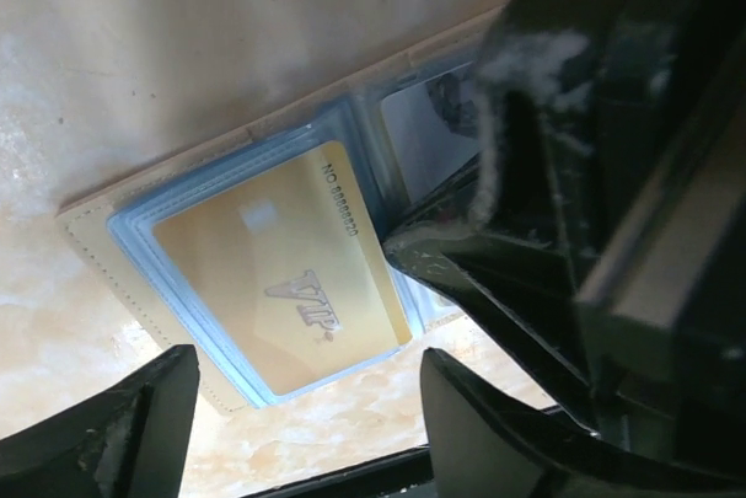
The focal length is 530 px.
* **side shift to align with the golden-yellow credit card at (272, 246):** left: 0.4 inches
* **the golden-yellow credit card at (272, 246) z distance from camera:** 6.1 inches
